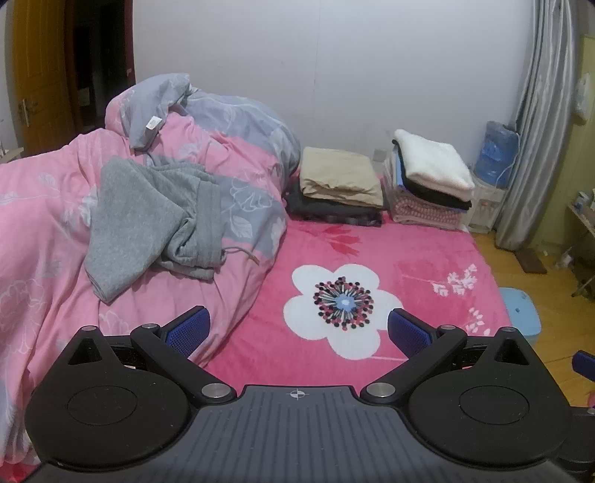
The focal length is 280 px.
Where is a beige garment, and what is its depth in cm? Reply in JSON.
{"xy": [335, 175], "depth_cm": 76.0}
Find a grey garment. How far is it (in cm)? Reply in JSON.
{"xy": [162, 215], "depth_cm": 43.3}
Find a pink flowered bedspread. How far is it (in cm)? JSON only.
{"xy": [315, 326], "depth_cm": 52.4}
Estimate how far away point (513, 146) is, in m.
1.23
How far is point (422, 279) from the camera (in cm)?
62.2
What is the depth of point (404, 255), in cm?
69.2
